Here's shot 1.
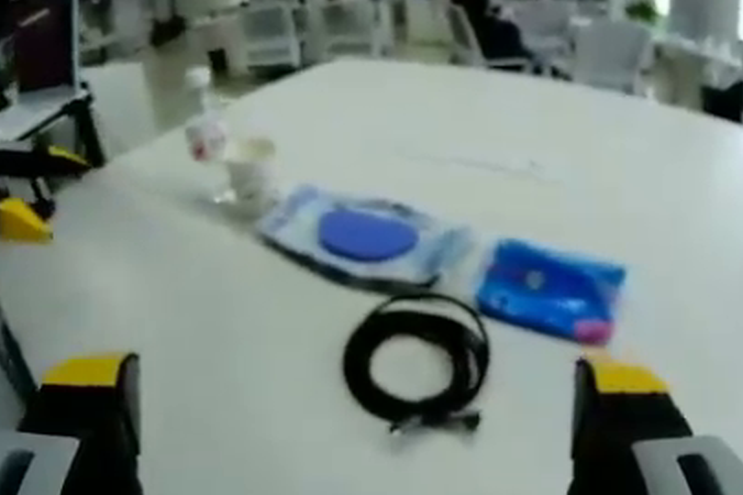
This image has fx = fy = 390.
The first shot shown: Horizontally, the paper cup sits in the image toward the left.
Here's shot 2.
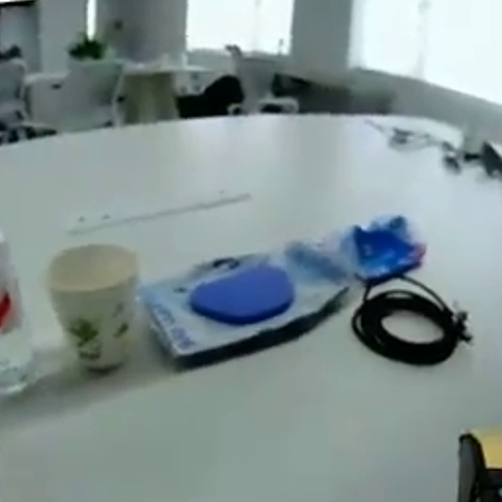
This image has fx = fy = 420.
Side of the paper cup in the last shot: left.
